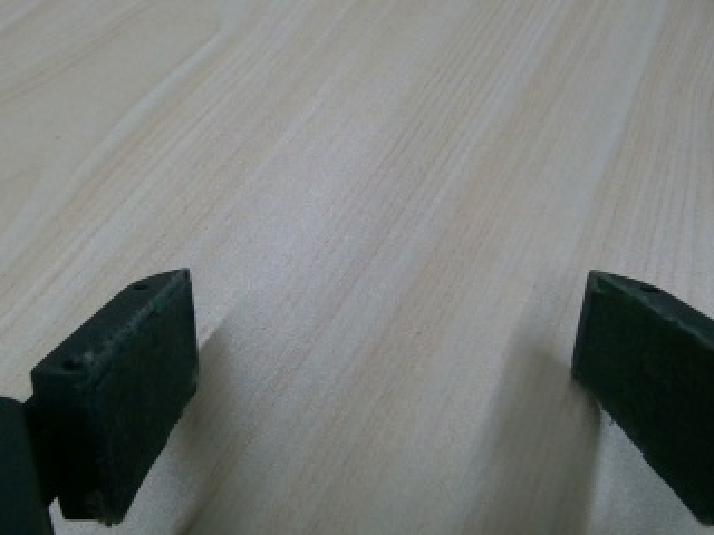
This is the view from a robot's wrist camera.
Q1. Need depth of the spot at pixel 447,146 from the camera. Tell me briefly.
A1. 13.5 cm from the camera.

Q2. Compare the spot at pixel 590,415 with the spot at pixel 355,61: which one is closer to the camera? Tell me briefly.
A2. The spot at pixel 590,415, I think.

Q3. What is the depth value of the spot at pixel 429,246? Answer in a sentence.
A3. It's about 12.0 cm away.

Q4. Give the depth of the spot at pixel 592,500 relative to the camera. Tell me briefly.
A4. Depth: 9.4 cm.

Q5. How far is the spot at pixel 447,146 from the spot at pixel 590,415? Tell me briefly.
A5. Best guess: 7.6 cm.

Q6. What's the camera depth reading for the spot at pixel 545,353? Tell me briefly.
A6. 10.8 cm, roughly.

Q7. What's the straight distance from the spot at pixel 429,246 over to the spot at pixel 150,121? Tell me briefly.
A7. approx 8.6 cm

